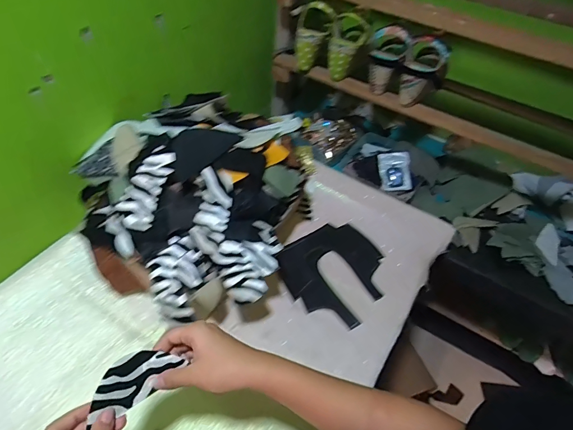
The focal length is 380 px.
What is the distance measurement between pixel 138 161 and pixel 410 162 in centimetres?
68.6

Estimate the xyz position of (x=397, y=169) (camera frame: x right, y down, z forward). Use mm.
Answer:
(274, -113, 951)

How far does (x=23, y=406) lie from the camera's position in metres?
0.517

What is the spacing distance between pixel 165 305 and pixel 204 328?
155 millimetres

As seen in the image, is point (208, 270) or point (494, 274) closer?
point (208, 270)

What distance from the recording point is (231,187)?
55.6 centimetres

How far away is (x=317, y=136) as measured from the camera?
1014mm

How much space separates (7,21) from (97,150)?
0.237 meters

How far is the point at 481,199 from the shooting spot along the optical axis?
0.947 meters

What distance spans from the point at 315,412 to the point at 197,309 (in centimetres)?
22.4

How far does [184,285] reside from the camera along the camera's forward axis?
0.531m

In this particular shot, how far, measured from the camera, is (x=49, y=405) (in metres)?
0.523

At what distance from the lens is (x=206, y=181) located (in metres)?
0.550

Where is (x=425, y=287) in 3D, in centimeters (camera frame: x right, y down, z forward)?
(25.6, 13.3, 70.5)

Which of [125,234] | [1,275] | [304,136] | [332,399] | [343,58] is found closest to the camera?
[332,399]

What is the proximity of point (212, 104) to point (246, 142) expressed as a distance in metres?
0.096

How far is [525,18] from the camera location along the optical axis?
63.6 cm

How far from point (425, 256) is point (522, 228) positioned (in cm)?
35.3

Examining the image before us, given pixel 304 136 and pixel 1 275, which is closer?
pixel 1 275

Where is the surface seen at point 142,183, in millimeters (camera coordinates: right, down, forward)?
(-207, -45, 532)

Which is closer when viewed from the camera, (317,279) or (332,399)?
(332,399)

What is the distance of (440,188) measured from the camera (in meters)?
0.976

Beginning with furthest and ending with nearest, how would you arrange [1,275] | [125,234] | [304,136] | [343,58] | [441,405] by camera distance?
1. [441,405]
2. [304,136]
3. [343,58]
4. [1,275]
5. [125,234]
